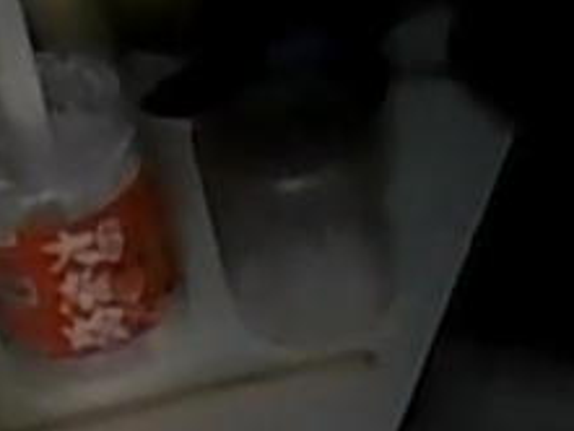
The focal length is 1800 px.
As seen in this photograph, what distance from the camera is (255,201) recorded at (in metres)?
0.793

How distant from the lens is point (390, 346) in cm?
80.9

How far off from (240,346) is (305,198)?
74 mm

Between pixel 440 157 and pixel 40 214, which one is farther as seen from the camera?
pixel 440 157

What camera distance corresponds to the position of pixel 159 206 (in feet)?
2.629

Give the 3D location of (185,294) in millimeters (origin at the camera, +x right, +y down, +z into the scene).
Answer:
(-44, 35, 803)

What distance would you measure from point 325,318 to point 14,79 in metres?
0.170

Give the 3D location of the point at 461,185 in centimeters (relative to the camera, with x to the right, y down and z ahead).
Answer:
(8.6, -1.5, 89.3)

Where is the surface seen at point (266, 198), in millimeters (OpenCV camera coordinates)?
(-9, -7, 792)

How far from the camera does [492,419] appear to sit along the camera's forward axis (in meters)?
1.102

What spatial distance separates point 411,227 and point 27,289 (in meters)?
0.203

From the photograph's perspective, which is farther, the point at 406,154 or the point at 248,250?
the point at 406,154

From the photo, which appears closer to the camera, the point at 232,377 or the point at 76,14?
the point at 232,377

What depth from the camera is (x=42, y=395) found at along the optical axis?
0.805 m

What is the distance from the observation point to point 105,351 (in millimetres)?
795

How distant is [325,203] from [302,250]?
1.19 inches

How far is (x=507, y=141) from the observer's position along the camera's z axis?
35.46 inches

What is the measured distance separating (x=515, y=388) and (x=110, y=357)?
13.82 inches

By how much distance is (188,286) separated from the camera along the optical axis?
804 mm

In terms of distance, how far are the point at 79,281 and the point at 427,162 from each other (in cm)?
21.4

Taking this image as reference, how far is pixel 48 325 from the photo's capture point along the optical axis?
0.780 meters
